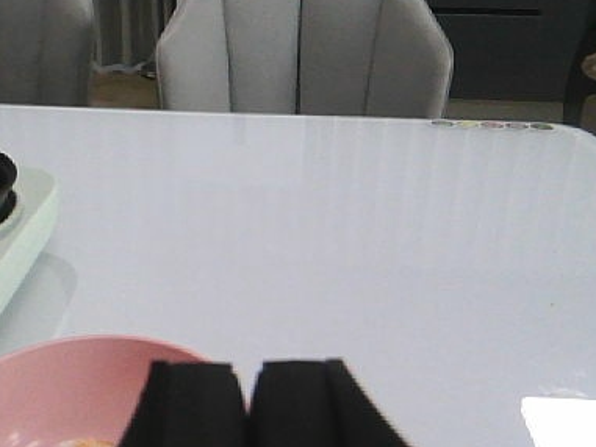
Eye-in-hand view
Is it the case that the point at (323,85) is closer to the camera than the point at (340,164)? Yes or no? No.
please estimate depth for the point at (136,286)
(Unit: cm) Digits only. 52.7
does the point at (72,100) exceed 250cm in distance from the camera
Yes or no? No.
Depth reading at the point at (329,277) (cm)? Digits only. 55.8
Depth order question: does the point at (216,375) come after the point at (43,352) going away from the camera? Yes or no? No.
